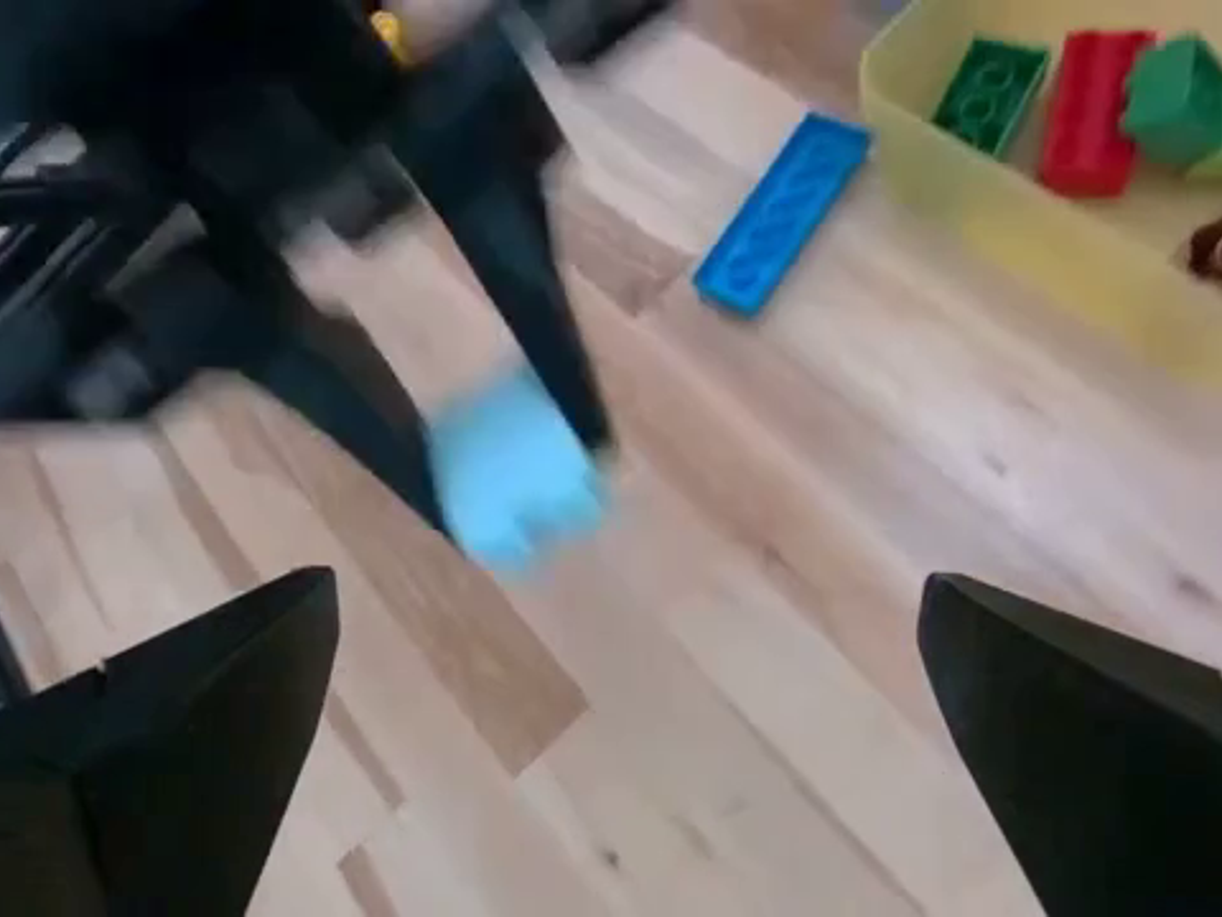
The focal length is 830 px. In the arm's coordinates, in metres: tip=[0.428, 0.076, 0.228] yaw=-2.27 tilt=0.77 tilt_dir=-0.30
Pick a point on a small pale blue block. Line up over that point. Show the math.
Small pale blue block: at (512, 467)
Going straight down, the gripper lands at: (805, 699)
Error right in the picture ≈ -0.039 m
Error up in the picture ≈ 0.037 m
Picture right, in the arm's axes = (cos(yaw), sin(yaw)) = (cos(-2.27), sin(-2.27)) = (-0.644, -0.765)
Picture up, in the arm's axes = (-sin(yaw), cos(yaw)) = (0.765, -0.644)
Move = error right × picture right + error up × picture up = -0.039 × (-0.644, -0.765) + 0.037 × (0.765, -0.644) = (0.053, 0.006) m
Target = tip + move = (0.428, 0.076) + (0.053, 0.006) = (0.481, 0.082) m
Length of the move = √(0.053² + 0.006²) = 0.053 m
Already lined up (within 0.02 m)? 0.053 ≥ 0.02, so no
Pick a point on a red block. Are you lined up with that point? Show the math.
Red block: at (1090, 154)
Going straight down, the gripper lands at: (805, 699)
Error right in the picture ≈ 0.129 m
Error up in the picture ≈ 0.200 m
Picture right, in the arm's axes = (cos(yaw), sin(yaw)) = (cos(-2.27), sin(-2.27)) = (-0.644, -0.765)
Picture up, in the arm's axes = (-sin(yaw), cos(yaw)) = (0.765, -0.644)
Move = error right × picture right + error up × picture up = 0.129 × (-0.644, -0.765) + 0.200 × (0.765, -0.644) = (0.070, -0.227) m
Target = tip + move = (0.428, 0.076) + (0.070, -0.227) = (0.498, -0.151) m
Length of the move = √(0.070² + (-0.227)²) = 0.238 m
Lined up (within 0.02 m)? 0.238 ≥ 0.02, so no
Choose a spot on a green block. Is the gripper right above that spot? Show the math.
Green block: at (994, 87)
Going straight down, the gripper lands at: (805, 699)
Error right in the picture ≈ 0.100 m
Error up in the picture ≈ 0.238 m
Picture right, in the arm's axes = (cos(yaw), sin(yaw)) = (cos(-2.27), sin(-2.27)) = (-0.644, -0.765)
Picture up, in the arm's axes = (-sin(yaw), cos(yaw)) = (0.765, -0.644)
Move = error right × picture right + error up × picture up = 0.100 × (-0.644, -0.765) + 0.238 × (0.765, -0.644) = (0.118, -0.230) m
Target = tip + move = (0.428, 0.076) + (0.118, -0.230) = (0.546, -0.154) m
Length of the move = √(0.118² + (-0.230)²) = 0.259 m
Lined up (within 0.02 m)? 0.259 ≥ 0.02, so no
